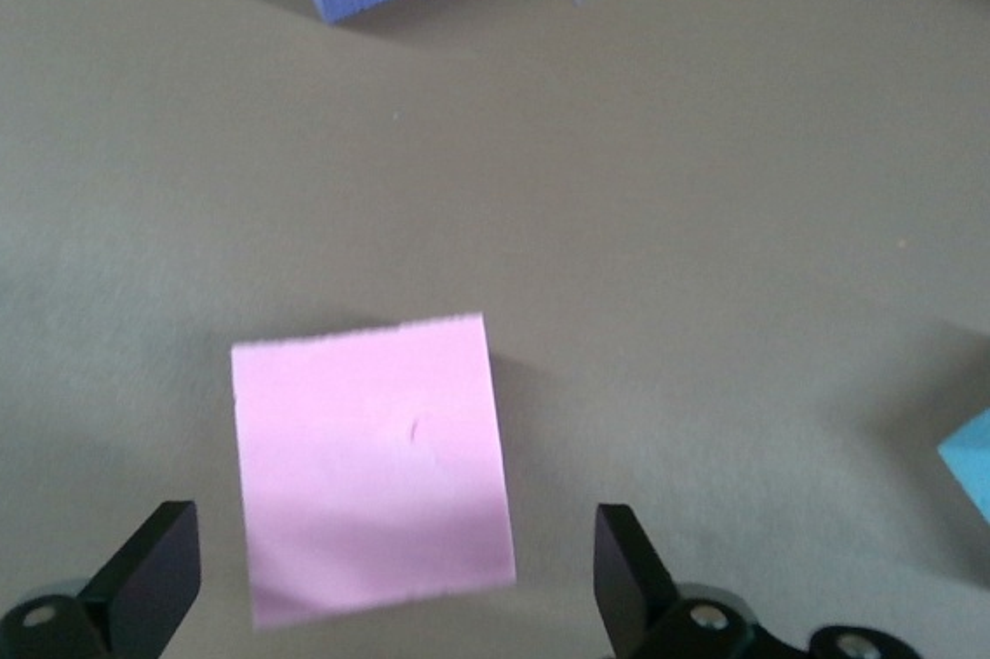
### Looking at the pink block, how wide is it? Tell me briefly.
Approximately 5.8 centimeters.

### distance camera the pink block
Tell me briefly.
The camera is 15.2 centimeters from the pink block.

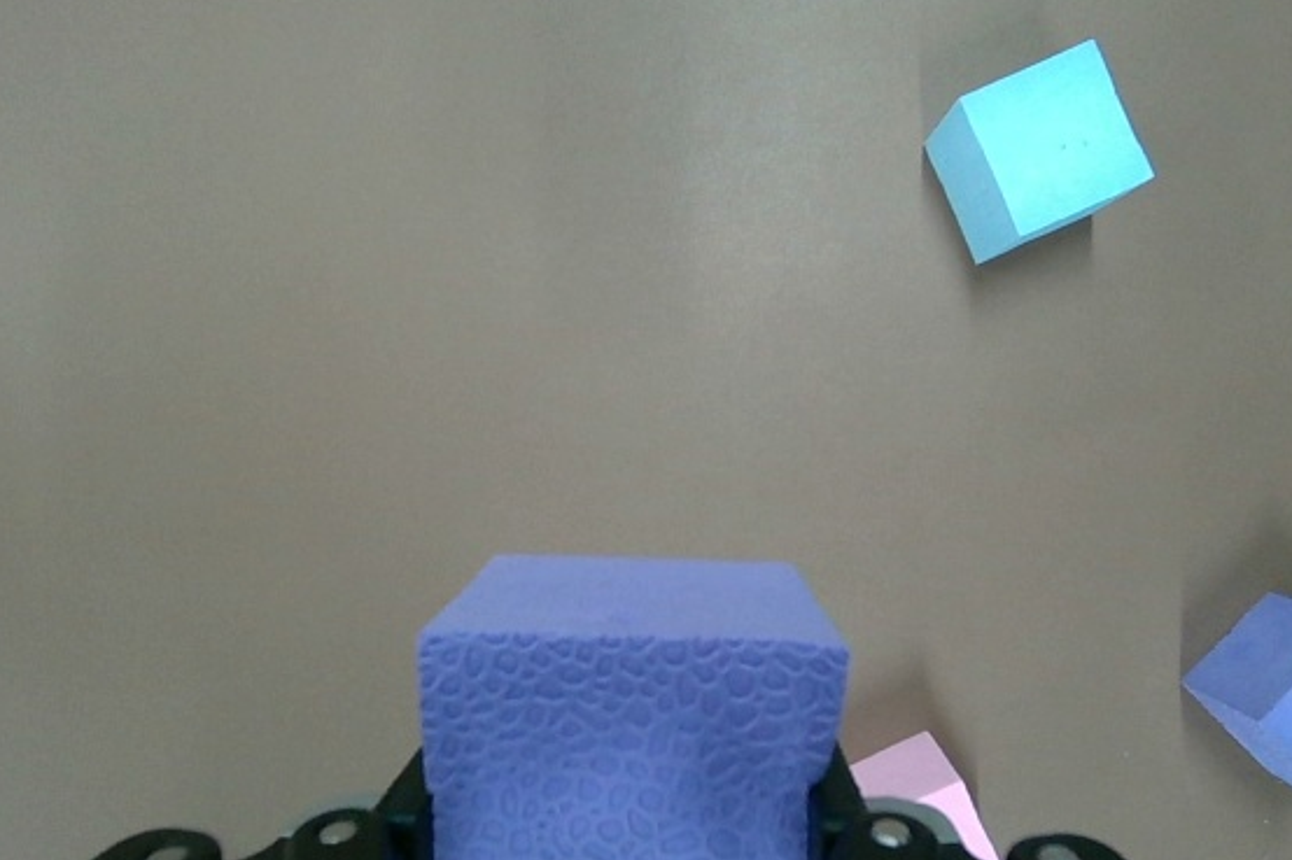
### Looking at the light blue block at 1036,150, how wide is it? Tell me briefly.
Approximately 7.7 centimeters.

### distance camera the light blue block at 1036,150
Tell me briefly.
The camera is 35.5 centimeters from the light blue block at 1036,150.

